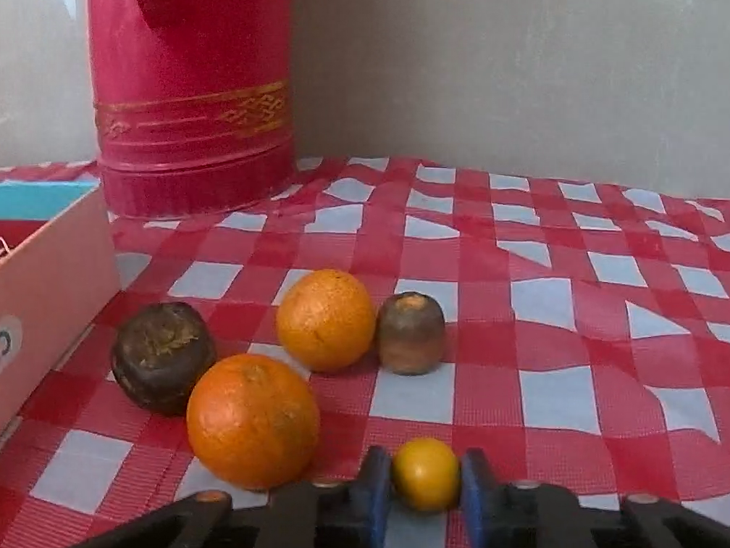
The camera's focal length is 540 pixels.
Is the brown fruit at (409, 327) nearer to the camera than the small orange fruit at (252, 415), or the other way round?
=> The small orange fruit
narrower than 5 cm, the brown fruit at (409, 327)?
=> Yes
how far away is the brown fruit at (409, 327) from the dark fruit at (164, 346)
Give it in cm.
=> 9.0 cm
